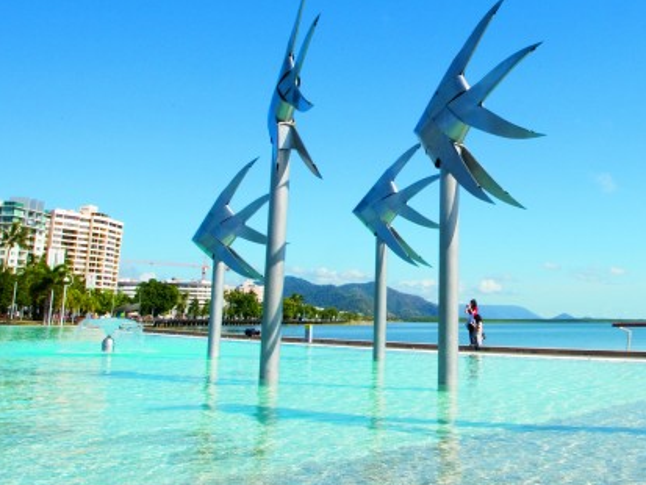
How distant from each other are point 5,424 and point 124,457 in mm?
3445

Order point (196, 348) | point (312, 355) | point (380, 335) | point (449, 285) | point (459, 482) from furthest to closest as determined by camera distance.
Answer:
1. point (196, 348)
2. point (312, 355)
3. point (380, 335)
4. point (449, 285)
5. point (459, 482)

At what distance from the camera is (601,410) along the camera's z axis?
1186 centimetres

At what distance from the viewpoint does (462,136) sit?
1481 cm

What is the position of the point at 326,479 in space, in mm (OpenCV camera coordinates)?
(82, 2173, 7353)

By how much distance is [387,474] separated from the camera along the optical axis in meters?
7.47

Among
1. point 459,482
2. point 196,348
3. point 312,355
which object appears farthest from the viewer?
point 196,348

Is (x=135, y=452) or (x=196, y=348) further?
(x=196, y=348)

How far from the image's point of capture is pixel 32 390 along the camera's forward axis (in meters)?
16.6

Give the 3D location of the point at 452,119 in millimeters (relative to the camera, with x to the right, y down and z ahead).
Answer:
(2585, -2419, 14720)

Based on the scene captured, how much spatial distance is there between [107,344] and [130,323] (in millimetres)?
24874

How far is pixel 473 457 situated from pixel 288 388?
8673mm

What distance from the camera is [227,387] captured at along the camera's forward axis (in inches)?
667

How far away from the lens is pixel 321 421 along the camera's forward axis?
37.4 ft

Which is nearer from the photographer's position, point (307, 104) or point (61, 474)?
point (61, 474)

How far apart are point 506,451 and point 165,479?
357cm

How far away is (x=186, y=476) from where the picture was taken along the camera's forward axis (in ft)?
25.3

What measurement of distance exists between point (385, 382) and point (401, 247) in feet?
13.9

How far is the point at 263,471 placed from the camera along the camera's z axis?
786 centimetres

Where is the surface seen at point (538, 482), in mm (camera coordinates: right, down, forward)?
(1971, 2173, 6848)

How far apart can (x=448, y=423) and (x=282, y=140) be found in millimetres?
8077

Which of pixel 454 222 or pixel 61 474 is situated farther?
pixel 454 222

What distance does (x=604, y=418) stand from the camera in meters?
10.9
